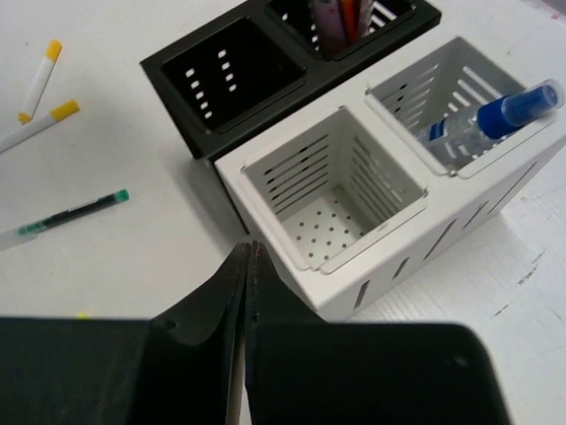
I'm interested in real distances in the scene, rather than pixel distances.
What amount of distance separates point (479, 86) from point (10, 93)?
1.674 feet

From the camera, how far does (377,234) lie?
208 mm

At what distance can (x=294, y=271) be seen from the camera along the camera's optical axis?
206 mm

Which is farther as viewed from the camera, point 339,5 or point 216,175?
point 339,5

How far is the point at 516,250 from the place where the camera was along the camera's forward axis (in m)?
0.326

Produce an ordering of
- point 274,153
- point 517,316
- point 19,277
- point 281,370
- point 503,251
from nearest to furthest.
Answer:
point 281,370 → point 274,153 → point 517,316 → point 503,251 → point 19,277

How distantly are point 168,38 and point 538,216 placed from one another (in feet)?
1.433

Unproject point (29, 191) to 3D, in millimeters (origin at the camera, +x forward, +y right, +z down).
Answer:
(404, -266, -22)

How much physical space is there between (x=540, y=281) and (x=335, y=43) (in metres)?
0.244

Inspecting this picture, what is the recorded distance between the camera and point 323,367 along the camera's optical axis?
0.105ft

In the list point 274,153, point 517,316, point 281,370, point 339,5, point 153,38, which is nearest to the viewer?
point 281,370

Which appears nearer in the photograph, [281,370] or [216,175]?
[281,370]

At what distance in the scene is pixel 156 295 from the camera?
1.121 ft

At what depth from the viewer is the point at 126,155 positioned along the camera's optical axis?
1.342 feet

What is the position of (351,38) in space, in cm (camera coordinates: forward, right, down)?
(29.7, 5.1, -13.1)

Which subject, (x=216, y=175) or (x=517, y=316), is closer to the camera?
(x=216, y=175)

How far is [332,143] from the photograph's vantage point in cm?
27.2

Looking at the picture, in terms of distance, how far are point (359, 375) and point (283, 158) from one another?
0.224 meters

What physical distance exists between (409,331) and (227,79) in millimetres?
340

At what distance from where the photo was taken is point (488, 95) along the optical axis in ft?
0.863

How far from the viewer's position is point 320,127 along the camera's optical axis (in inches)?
9.73

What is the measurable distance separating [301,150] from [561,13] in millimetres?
386

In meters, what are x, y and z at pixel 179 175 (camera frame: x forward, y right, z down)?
(0.391, -0.103, -0.036)
